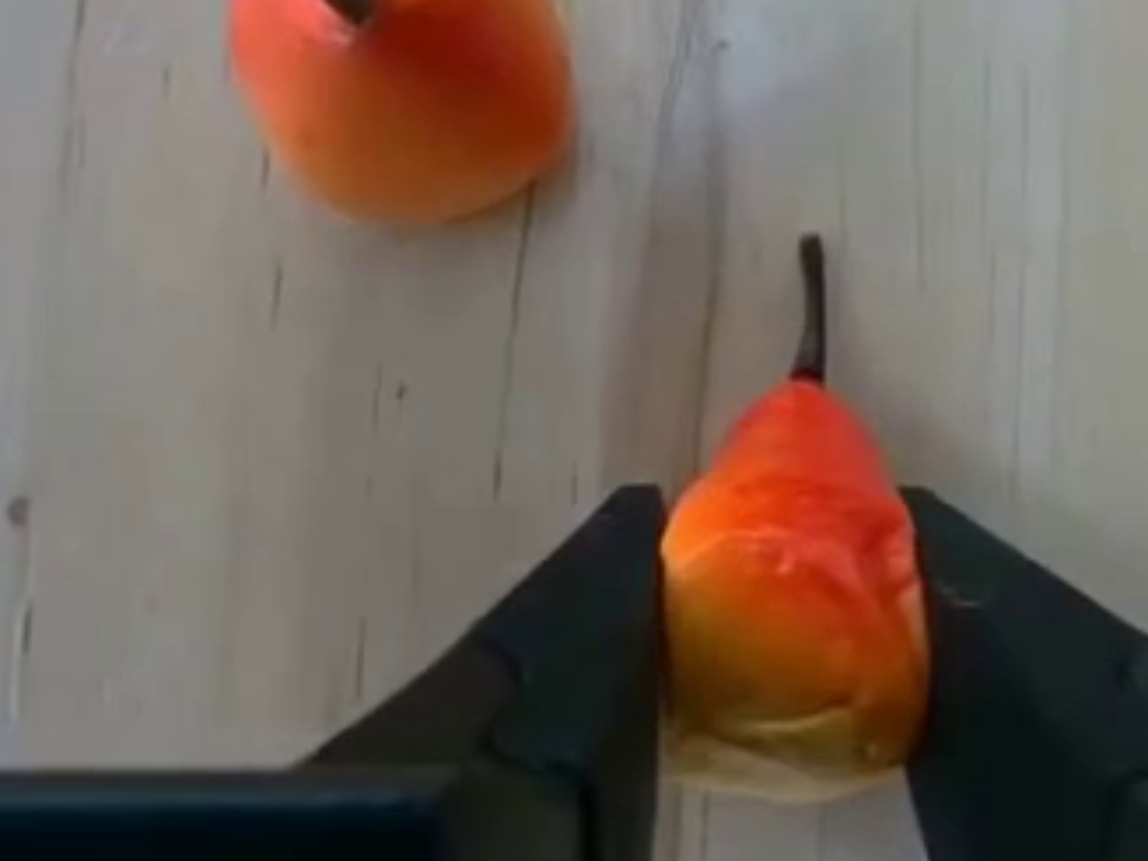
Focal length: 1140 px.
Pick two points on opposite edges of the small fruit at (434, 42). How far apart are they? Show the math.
True span ~ 2.8 cm
Edges: (232, 42), (565, 42)
Span in pixels = 565 - 232 = 333 px
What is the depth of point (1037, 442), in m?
0.112
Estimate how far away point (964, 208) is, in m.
0.113
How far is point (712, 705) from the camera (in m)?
0.087
